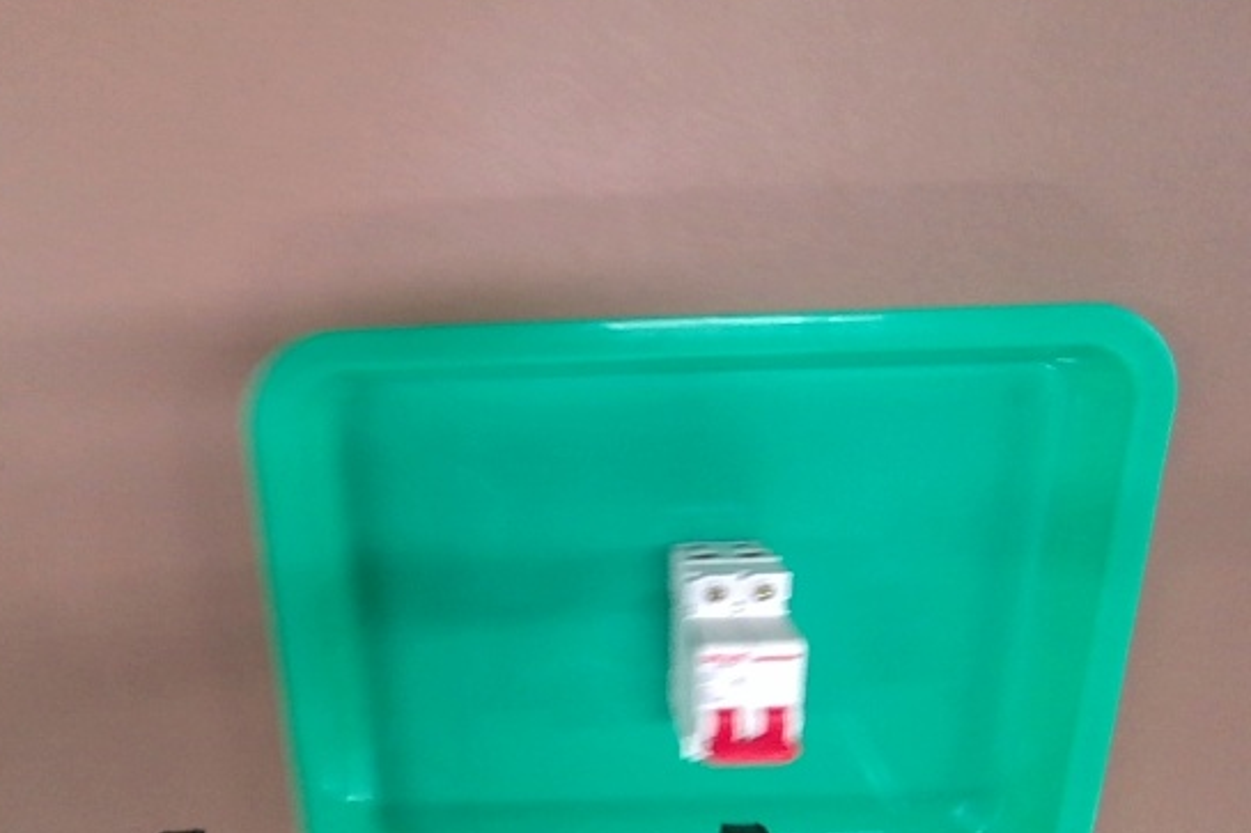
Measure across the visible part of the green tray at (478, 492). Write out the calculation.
Real span: about 33.1 cm
Edge pixels: (278, 637), (1132, 608)
Span in the image = sqrt((1132 - 278)^2 + (637 - 608)^2) = 854 px
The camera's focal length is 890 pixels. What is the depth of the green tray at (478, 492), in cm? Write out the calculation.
Distance = focal length * real span / span in the image = 890 * 33.1 / 854 = 34.5 cm
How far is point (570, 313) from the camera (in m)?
0.34
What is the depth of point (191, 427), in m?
0.35
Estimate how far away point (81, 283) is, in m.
0.33
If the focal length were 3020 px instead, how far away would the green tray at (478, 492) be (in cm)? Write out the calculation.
Distance = focal length * real span / span in the image = 3020 * 33.1 / 854 = 117.1 cm
